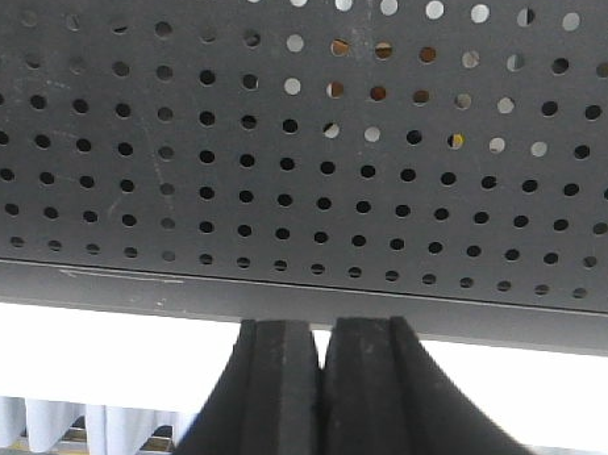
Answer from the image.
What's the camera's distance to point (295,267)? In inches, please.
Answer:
Roughly 11 in from the viewpoint.
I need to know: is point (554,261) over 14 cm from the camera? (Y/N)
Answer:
Y
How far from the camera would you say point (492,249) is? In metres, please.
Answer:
About 0.27 m.
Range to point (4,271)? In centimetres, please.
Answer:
Roughly 29 cm.
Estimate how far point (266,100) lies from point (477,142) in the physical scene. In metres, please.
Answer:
Close to 0.08 m.
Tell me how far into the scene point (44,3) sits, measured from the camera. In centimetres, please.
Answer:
Around 24 cm.
